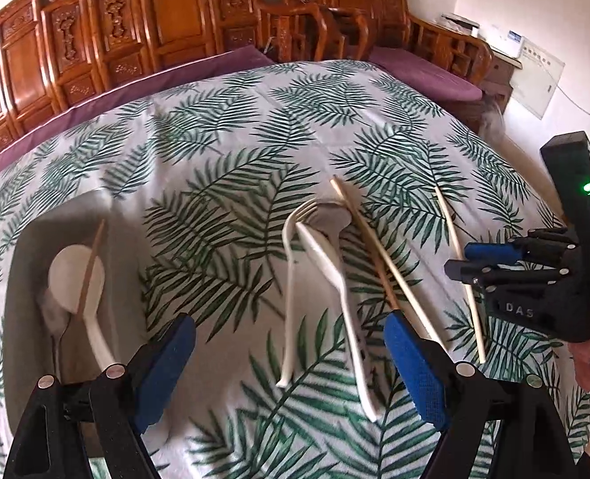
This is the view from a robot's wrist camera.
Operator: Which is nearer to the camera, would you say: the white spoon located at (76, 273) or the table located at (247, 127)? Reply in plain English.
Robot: That would be the white spoon.
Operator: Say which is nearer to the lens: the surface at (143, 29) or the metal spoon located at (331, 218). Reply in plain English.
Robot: The metal spoon located at (331, 218), it seems.
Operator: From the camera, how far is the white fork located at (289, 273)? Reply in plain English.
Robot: About 0.211 m.
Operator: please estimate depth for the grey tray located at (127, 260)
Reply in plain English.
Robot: About 0.186 m.
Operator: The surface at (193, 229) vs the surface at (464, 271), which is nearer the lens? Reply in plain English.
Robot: The surface at (464, 271) is the nearer one.
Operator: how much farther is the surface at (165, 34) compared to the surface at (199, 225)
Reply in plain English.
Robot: 0.517 m.
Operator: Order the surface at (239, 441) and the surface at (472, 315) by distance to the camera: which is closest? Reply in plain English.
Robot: That would be the surface at (239, 441).
